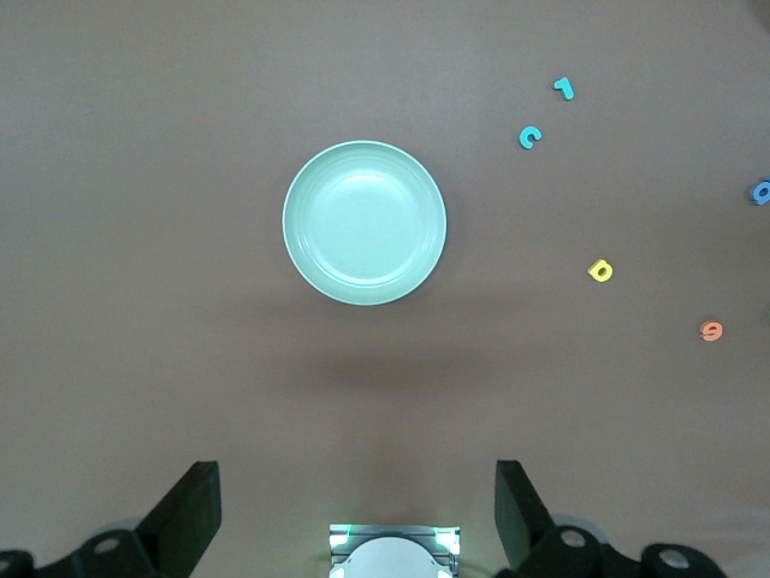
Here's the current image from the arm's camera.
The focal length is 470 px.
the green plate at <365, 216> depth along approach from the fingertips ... 0.43 metres.
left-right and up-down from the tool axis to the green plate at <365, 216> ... Left 0.02 metres, up 0.12 metres.
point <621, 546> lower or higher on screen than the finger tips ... Lower.
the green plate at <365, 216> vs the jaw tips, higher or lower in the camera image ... Higher.
